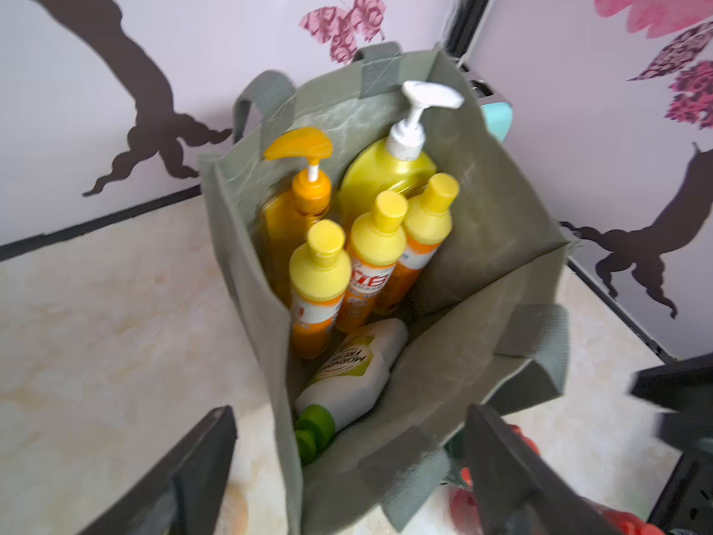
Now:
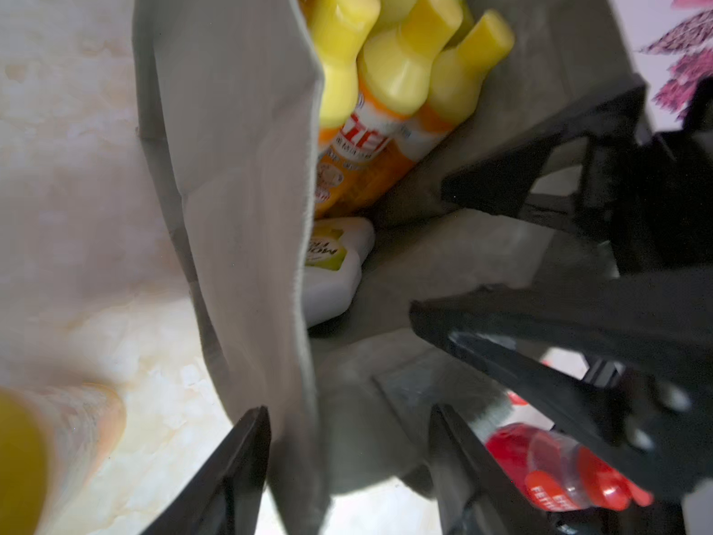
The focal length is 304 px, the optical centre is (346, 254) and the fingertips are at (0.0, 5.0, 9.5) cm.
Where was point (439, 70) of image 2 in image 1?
[412, 223]
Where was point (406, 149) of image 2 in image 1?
[410, 264]
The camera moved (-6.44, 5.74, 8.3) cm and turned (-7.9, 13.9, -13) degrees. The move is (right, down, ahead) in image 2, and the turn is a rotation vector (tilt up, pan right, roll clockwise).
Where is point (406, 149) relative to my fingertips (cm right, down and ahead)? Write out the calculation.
In image 1: (410, 264)
Lens distortion: small, but non-square pixels can throw off triangulation
Depth ≈ 27.1 cm
Right of the camera ≈ 5.3 cm
Down from the camera ≈ -8.7 cm
Offset = (right, down, depth) - fingertips = (5.3, -8.7, 27.1) - (0.0, 5.0, 9.5) = (5.3, -13.7, 17.6) cm
Between the fingers? no
